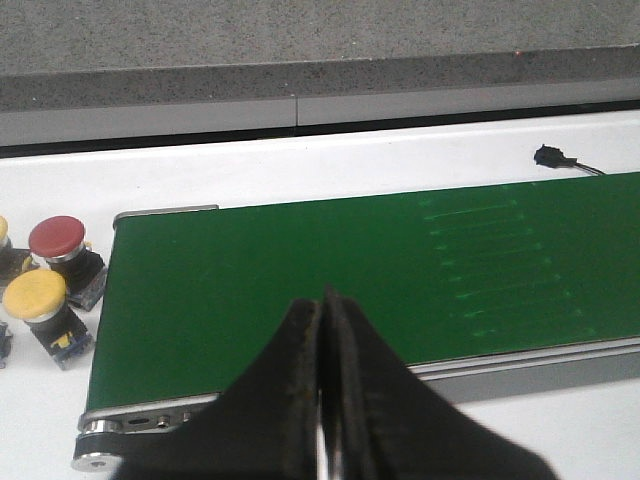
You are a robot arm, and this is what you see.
> Measured side to side, is the red button @ (56, 235) larger than 0.05 m? (Y/N)
N.
> If you measured straight from the yellow button @ (34, 295) to the red button @ (56, 235) with a ruler, what would you get? No need to be exact. Answer in a sentence.
It comes to 0.05 m.
